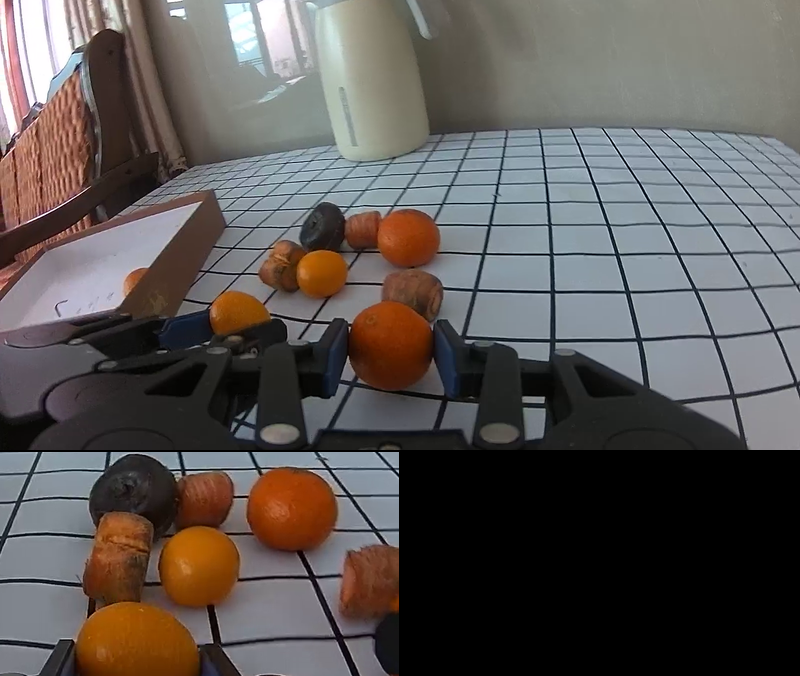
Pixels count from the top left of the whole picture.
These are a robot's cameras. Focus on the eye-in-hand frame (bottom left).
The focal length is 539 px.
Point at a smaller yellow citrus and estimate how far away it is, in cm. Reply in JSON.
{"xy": [198, 566], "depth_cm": 20.1}
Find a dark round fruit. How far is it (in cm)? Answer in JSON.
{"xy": [133, 494], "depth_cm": 24.5}
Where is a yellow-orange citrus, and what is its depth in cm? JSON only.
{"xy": [139, 657], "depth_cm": 13.2}
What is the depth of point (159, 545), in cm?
25.4
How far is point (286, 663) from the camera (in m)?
0.18
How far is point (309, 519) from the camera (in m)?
0.23
